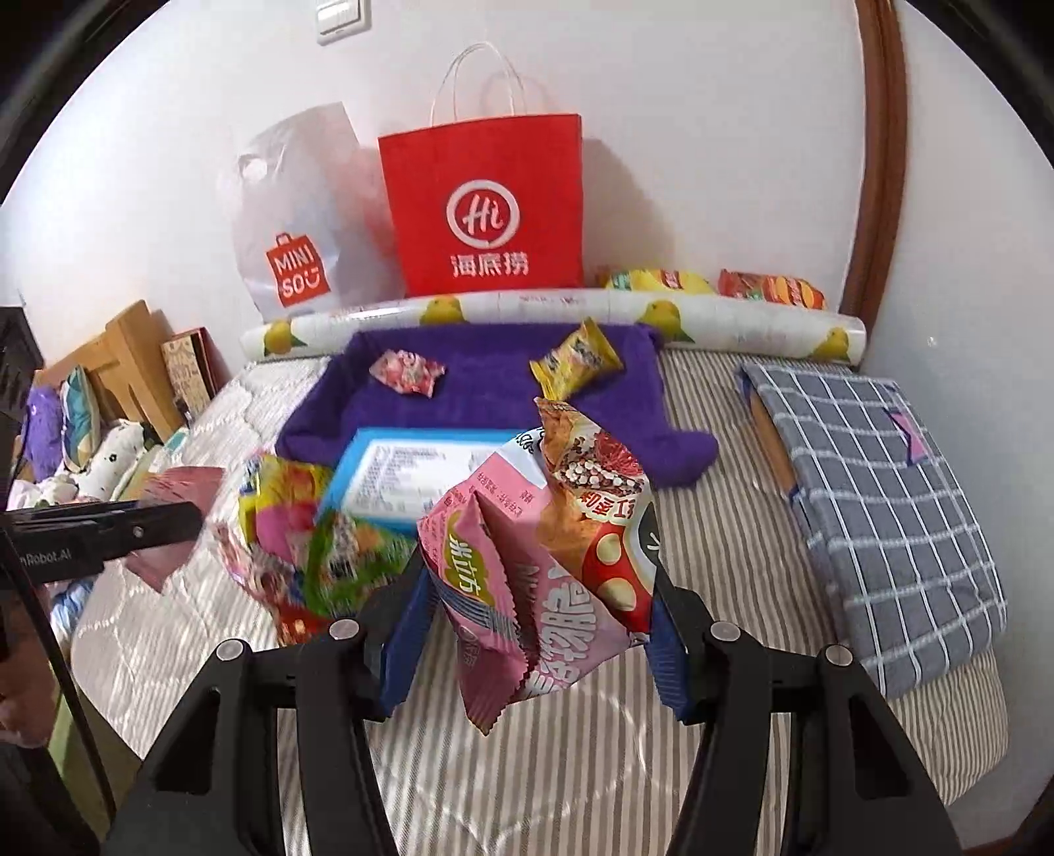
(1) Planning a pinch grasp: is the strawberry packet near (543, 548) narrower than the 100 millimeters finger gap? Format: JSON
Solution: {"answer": true}
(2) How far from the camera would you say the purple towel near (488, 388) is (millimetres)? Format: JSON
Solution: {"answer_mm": 407}
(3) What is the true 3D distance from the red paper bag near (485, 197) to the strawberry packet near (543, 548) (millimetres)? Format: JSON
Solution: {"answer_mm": 432}
